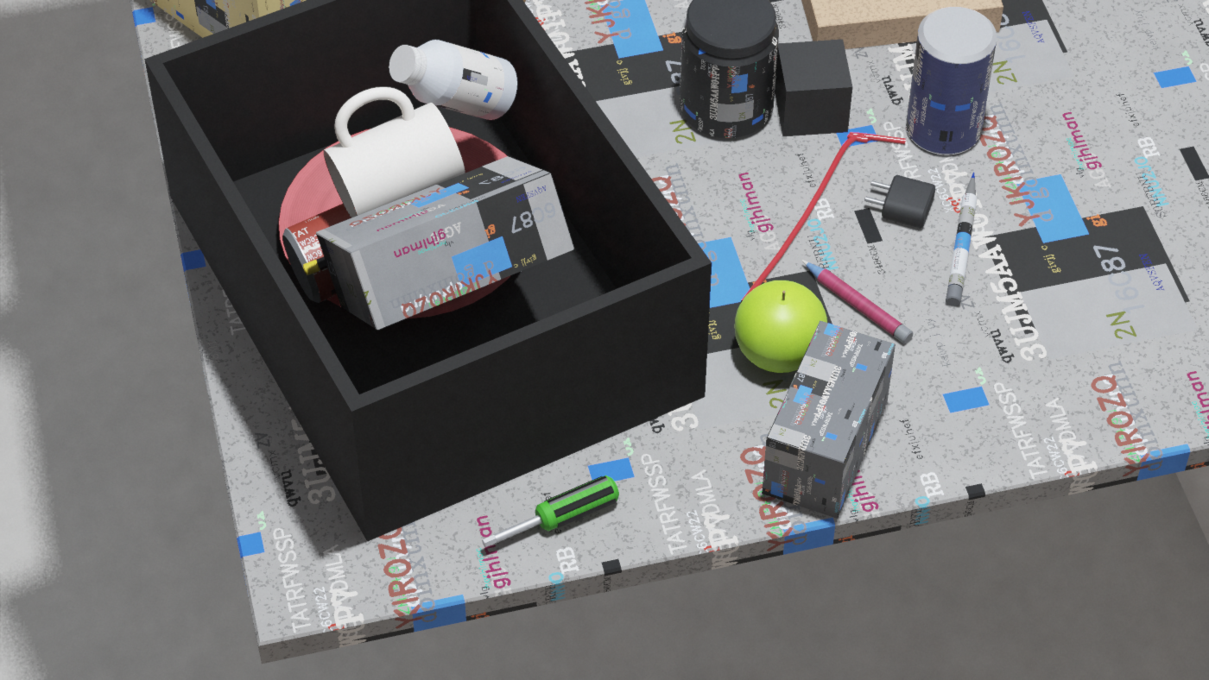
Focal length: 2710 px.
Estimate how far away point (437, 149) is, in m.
2.145
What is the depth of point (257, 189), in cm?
231.9
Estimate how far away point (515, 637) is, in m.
2.947
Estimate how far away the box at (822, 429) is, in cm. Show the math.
Real size ≈ 14.4 cm
Opposite edges: (791, 502), (863, 334)
Size in pixels = √((863 − 791)² + (502 − 334)²) = 183 px
Distance = focal length × real size / size in pixels = 2710 × 14.4 / 183 = 213.2 cm
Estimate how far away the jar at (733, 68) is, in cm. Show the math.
Real size ≈ 8.1 cm
Opposite edges: (680, 66), (775, 70)
Size in pixels = √((775 − 680)² + (70 − 66)²) = 95 px
Distance = focal length × real size / size in pixels = 2710 × 8.1 / 95 = 231.1 cm
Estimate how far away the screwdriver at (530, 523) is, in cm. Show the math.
Real size ≈ 11.3 cm
Opposite edges: (483, 544), (616, 486)
Size in pixels = √((616 − 483)² + (544 − 486)²) = 145 px
Distance = focal length × real size / size in pixels = 2710 × 11.3 / 145 = 211.2 cm
